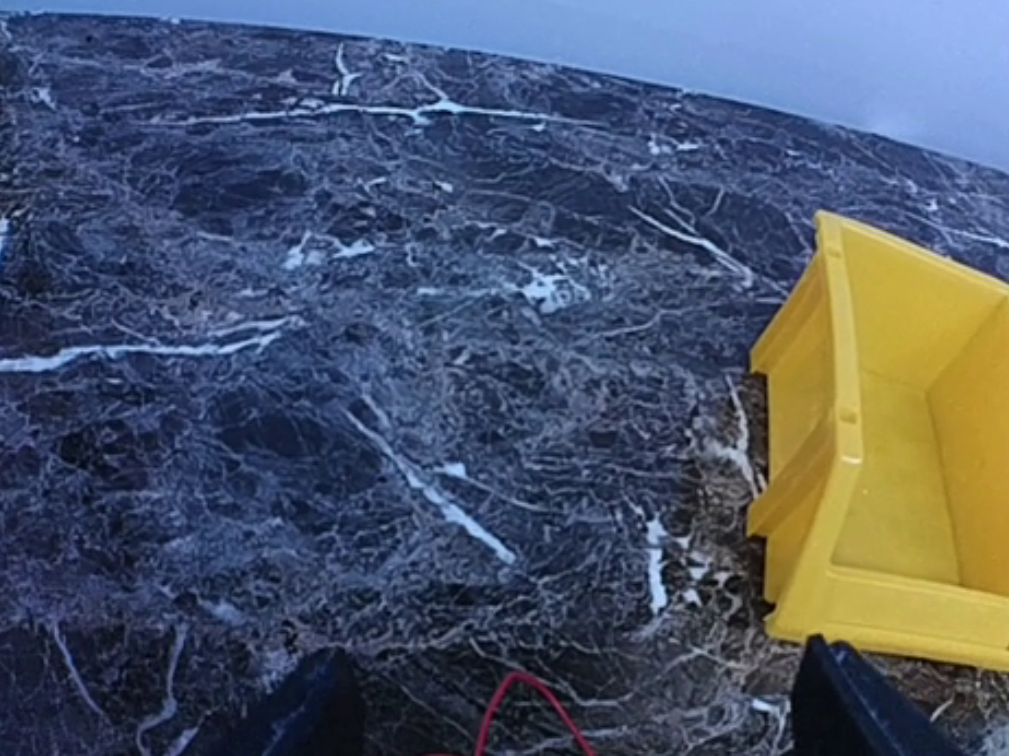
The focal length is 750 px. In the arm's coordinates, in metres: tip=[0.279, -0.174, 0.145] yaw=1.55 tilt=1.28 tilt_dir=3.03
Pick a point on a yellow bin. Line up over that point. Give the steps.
Yellow bin: pixel (927, 518)
Spot straight below the gripper: below the image
Offset right in the image ~ 0.205 m
Offset up in the image ~ 0.128 m
Image right, in the arm's axes = (cos(yaw), sin(yaw)) = (cos(1.55), sin(1.55)) = (0.021, 1.000)
Image up, in the arm's axes = (-sin(yaw), cos(yaw)) = (-1.000, 0.021)
Move = offset right * image right + offset up * image up = 0.205 * (0.021, 1.000) + 0.128 * (-1.000, 0.021) = (-0.124, 0.208) m
New position = tip + move = (0.279, -0.174) + (-0.124, 0.208) = (0.155, 0.034) m
Length of the move = sqrt((-0.124)**2 + 0.208**2) = 0.242 m
Lined up to begin with (within 0.02 m)? 0.242 >= 0.02, so no
